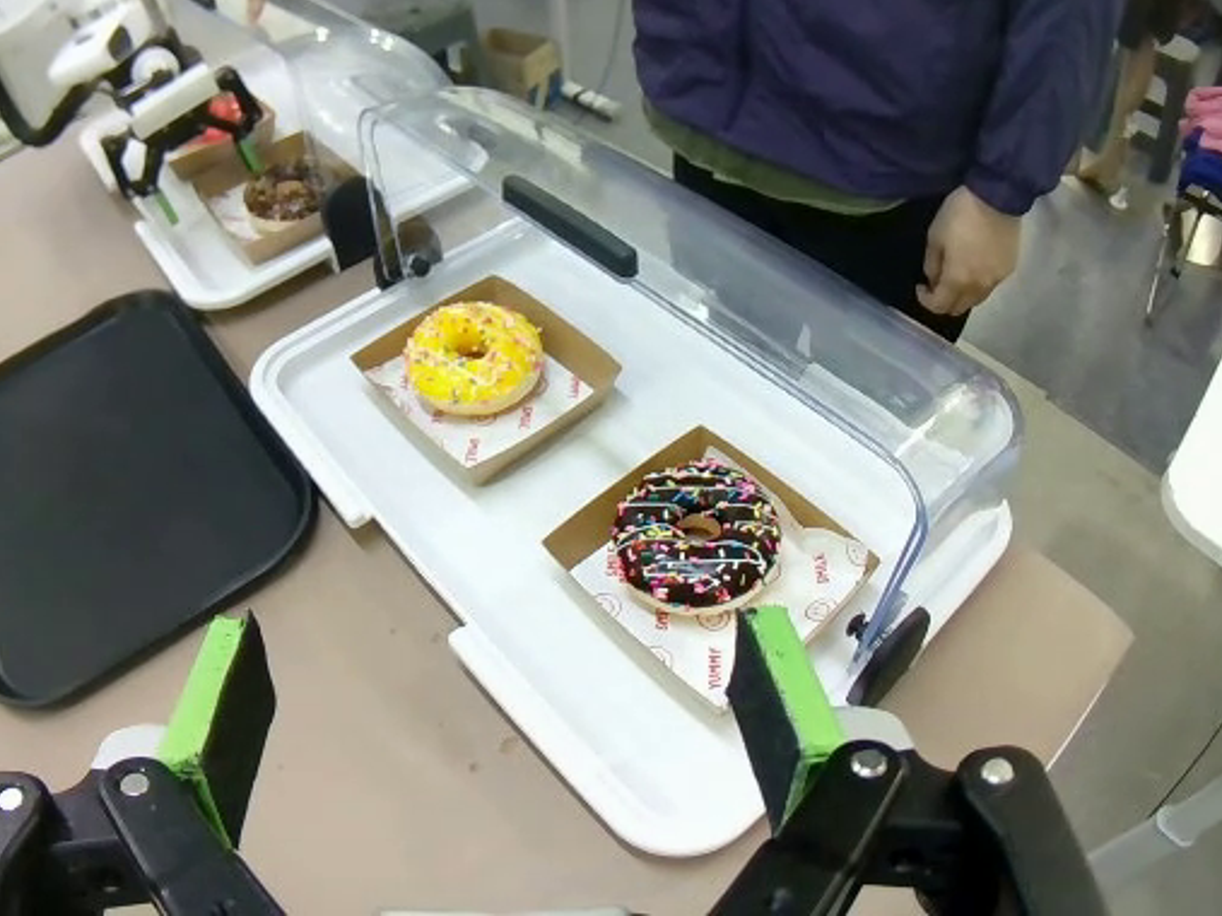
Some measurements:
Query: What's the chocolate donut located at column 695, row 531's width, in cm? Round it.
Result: 9 centimeters
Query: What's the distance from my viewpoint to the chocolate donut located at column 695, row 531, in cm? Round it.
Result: 47 centimeters
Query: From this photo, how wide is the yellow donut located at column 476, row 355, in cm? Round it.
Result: 9 centimeters
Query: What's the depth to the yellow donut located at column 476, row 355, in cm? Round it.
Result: 60 centimeters
